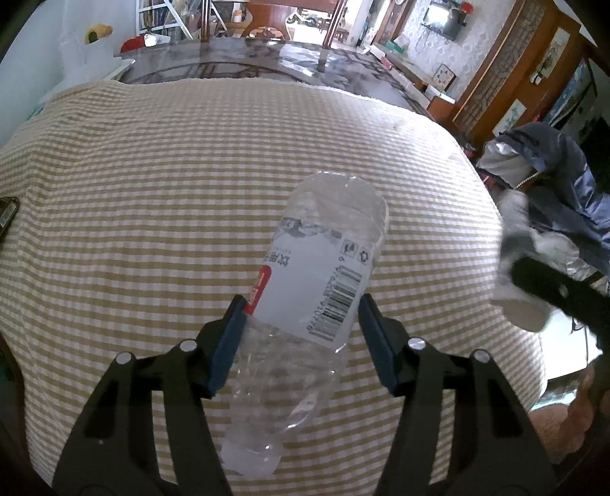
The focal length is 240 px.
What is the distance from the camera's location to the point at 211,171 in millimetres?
189

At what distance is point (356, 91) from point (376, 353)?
412 millimetres

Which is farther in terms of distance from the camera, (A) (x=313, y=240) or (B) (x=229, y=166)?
(B) (x=229, y=166)

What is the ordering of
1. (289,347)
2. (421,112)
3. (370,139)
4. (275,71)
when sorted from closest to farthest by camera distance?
(289,347)
(370,139)
(275,71)
(421,112)

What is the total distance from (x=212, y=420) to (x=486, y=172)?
93.9cm

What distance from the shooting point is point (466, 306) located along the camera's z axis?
0.598ft

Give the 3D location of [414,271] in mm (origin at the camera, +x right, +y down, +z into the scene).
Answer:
(96, 27, 187)

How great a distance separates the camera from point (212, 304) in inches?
5.48

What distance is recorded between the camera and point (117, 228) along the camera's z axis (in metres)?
0.144

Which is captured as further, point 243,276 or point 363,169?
point 363,169

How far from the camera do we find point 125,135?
0.190m

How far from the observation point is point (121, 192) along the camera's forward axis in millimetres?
159

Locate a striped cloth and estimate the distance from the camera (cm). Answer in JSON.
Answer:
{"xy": [191, 172], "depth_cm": 18.4}

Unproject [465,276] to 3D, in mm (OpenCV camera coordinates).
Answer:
(167, 37, 199)

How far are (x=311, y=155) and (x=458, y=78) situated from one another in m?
2.982

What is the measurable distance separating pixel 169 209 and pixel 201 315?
8.8 cm

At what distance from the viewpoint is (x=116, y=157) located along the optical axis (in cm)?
17.4

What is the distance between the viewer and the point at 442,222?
0.745ft
